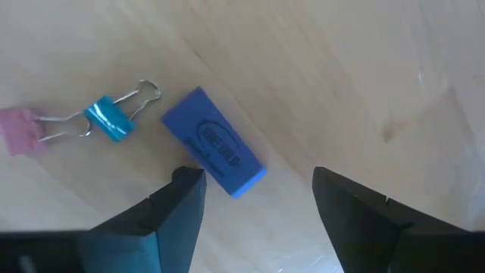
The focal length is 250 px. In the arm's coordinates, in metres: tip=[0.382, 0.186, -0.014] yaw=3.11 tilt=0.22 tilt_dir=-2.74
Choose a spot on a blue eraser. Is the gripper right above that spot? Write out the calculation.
Blue eraser: pixel (214, 152)
Going straight down, the gripper lands at: (267, 179)
Gap right in the image: about -0.024 m
Gap up in the image: about 0.016 m
Image right, in the arm's axes = (cos(yaw), sin(yaw)) = (cos(3.11), sin(3.11)) = (-1.000, 0.032)
Image up, in the arm's axes = (-sin(yaw), cos(yaw)) = (-0.032, -1.000)
Move = gap right * image right + gap up * image up = -0.024 * (-1.000, 0.032) + 0.016 * (-0.032, -1.000) = (0.023, -0.017) m
Target = tip + move = (0.382, 0.186) + (0.023, -0.017) = (0.405, 0.169) m
Length of the move = sqrt(0.023^2 + (-0.017)^2) = 0.029 m
Lined up (within 0.02 m)? 0.029 >= 0.02, so no
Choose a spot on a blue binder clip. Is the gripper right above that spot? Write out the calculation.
Blue binder clip: pixel (114, 119)
Going straight down, the gripper lands at: (267, 179)
Gap right in the image: about -0.057 m
Gap up in the image: about 0.030 m
Image right, in the arm's axes = (cos(yaw), sin(yaw)) = (cos(3.11), sin(3.11)) = (-1.000, 0.032)
Image up, in the arm's axes = (-sin(yaw), cos(yaw)) = (-0.032, -1.000)
Move = gap right * image right + gap up * image up = -0.057 * (-1.000, 0.032) + 0.030 * (-0.032, -1.000) = (0.056, -0.032) m
Target = tip + move = (0.382, 0.186) + (0.056, -0.032) = (0.438, 0.154) m
Length of the move = sqrt(0.056^2 + (-0.032)^2) = 0.064 m
Lined up (within 0.02 m)? 0.064 >= 0.02, so no
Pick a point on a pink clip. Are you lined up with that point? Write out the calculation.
Pink clip: pixel (15, 130)
Going straight down, the gripper lands at: (267, 179)
Gap right in the image: about -0.086 m
Gap up in the image: about 0.028 m
Image right, in the arm's axes = (cos(yaw), sin(yaw)) = (cos(3.11), sin(3.11)) = (-1.000, 0.032)
Image up, in the arm's axes = (-sin(yaw), cos(yaw)) = (-0.032, -1.000)
Move = gap right * image right + gap up * image up = -0.086 * (-1.000, 0.032) + 0.028 * (-0.032, -1.000) = (0.085, -0.031) m
Target = tip + move = (0.382, 0.186) + (0.085, -0.031) = (0.467, 0.155) m
Length of the move = sqrt(0.085^2 + (-0.031)^2) = 0.090 m
Lined up (within 0.02 m)? 0.090 >= 0.02, so no
